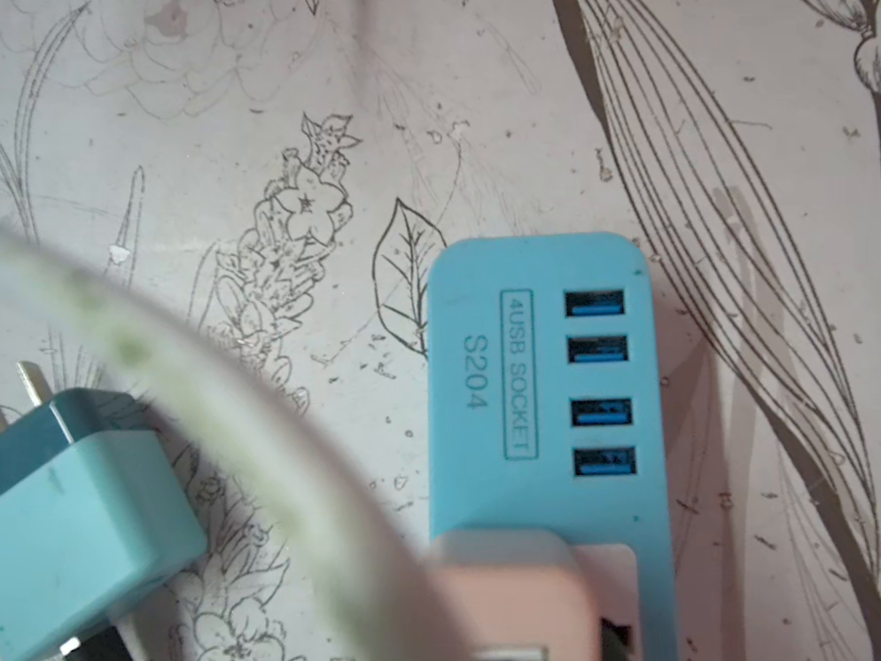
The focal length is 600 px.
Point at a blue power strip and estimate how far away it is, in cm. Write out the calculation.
Pixel: (544, 364)
Edges: (431, 504), (667, 489)
Size in pixels = sqrt((667 - 431)^2 + (504 - 489)^2) = 236 px
Physical size: about 4.8 cm
Depth = focal length * physical size / size in pixels = 600 * 4.8 / 236 = 12.2 cm
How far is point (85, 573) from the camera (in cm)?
12.9
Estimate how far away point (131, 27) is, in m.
0.181
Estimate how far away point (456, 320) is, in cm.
12.9
